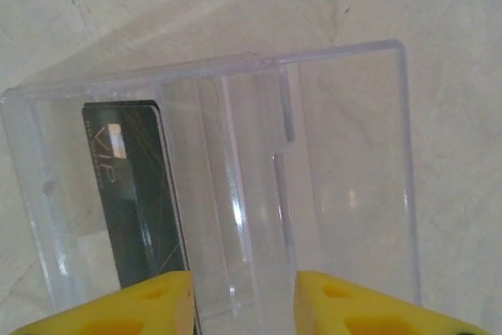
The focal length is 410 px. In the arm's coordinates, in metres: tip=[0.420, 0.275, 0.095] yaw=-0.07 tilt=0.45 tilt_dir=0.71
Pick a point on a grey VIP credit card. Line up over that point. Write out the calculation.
Grey VIP credit card: at (143, 194)
Going straight down, the gripper lands at: (180, 199)
Gap right in the picture ≈ -0.018 m
Gap up in the picture ≈ 0.019 m
Picture right, in the arm's axes = (cos(yaw), sin(yaw)) = (cos(-0.07), sin(-0.07)) = (0.998, -0.070)
Picture up, in the arm's axes = (-sin(yaw), cos(yaw)) = (0.070, 0.998)
Move = gap right * picture right + gap up * picture up = -0.018 * (0.998, -0.070) + 0.019 * (0.070, 0.998) = (-0.017, 0.020) m
Goal = tip + move = (0.420, 0.275) + (-0.017, 0.020) = (0.403, 0.295) m
Distance to move = sqrt((-0.017)^2 + 0.020^2) = 0.026 m
Already lined up (within 0.02 m)? 0.026 >= 0.02, so no
